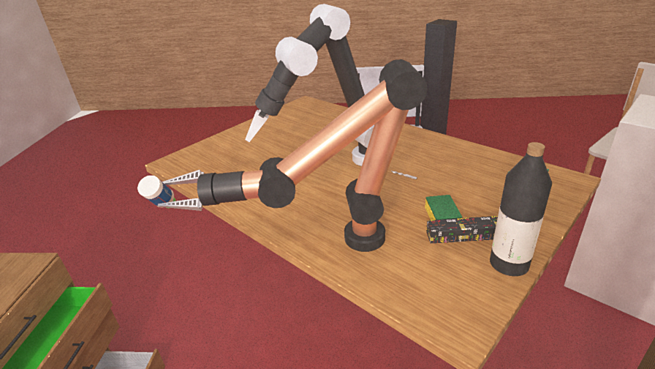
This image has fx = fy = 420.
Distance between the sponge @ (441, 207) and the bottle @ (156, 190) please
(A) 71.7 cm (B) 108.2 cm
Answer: A
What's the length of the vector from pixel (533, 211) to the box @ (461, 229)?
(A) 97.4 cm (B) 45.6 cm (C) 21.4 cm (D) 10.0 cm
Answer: C
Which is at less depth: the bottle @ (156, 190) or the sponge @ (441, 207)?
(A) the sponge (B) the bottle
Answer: B
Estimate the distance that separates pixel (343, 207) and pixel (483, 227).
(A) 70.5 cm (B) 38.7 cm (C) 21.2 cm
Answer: B
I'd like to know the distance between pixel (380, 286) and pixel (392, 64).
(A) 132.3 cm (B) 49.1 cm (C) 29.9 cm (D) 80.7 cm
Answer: B
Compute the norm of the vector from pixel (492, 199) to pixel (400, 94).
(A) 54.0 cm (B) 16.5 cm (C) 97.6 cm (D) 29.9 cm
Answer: A
